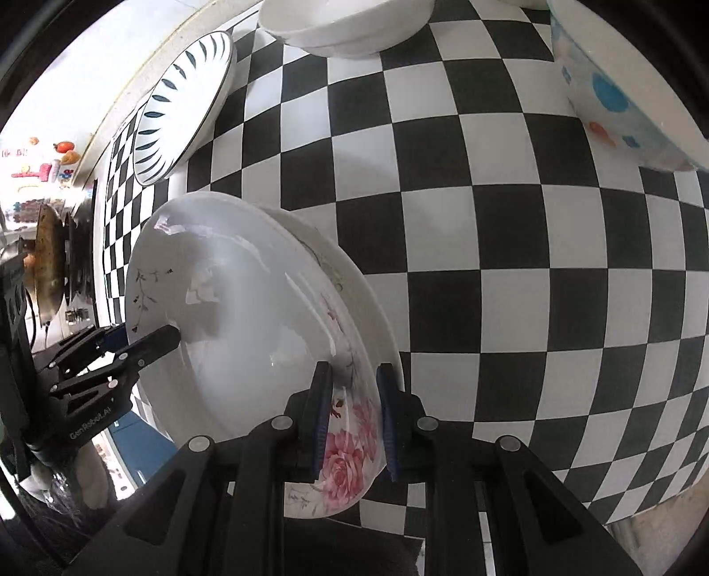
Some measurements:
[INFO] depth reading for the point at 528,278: 11.6 cm
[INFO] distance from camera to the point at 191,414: 18.9 cm
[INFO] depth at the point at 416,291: 14.0 cm
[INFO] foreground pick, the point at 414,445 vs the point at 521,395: the point at 414,445
